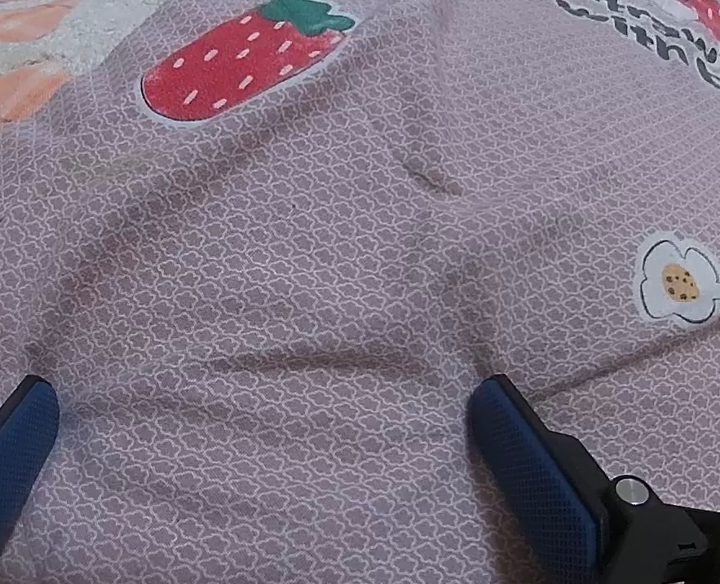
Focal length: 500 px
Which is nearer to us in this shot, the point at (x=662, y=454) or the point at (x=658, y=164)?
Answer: The point at (x=662, y=454)
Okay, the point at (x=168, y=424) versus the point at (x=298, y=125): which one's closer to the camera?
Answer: The point at (x=168, y=424)
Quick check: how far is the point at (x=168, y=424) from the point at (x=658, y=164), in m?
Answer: 0.153 m
